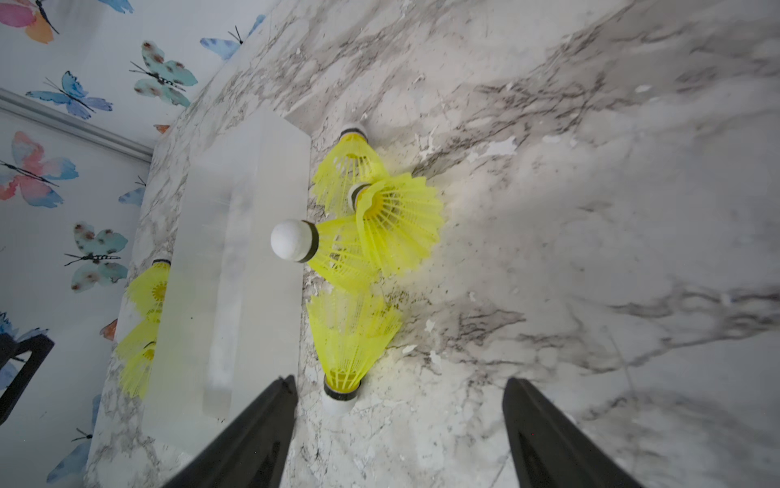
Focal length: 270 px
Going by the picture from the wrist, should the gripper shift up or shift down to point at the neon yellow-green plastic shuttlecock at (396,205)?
up
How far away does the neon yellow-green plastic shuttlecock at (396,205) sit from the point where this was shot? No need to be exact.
21 cm
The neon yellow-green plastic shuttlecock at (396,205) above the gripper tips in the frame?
yes
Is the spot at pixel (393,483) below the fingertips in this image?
yes
